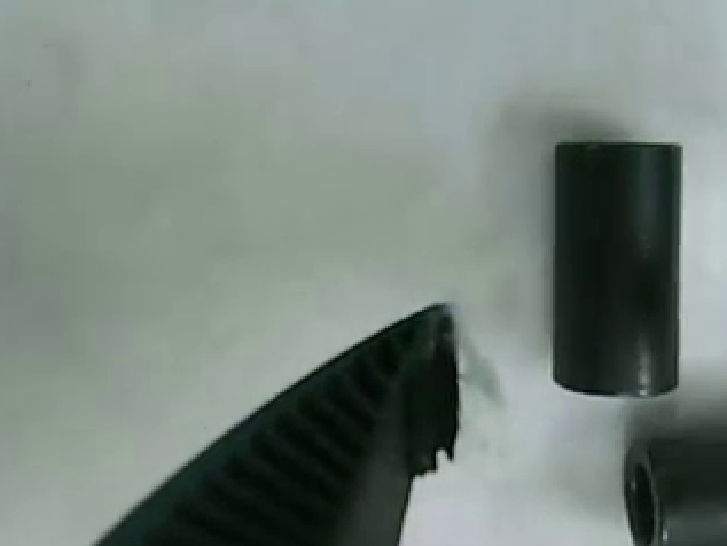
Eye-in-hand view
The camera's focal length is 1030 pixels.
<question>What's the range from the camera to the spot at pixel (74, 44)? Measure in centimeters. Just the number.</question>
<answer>14.3</answer>
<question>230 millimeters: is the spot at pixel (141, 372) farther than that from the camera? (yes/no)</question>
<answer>no</answer>
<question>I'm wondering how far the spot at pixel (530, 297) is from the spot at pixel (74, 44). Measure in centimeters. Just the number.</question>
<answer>7.1</answer>
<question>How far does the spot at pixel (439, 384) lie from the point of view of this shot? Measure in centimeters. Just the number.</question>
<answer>12.5</answer>
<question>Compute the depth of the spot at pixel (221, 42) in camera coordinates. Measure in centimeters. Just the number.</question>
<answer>14.3</answer>
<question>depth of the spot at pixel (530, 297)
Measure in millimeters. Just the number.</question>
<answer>149</answer>
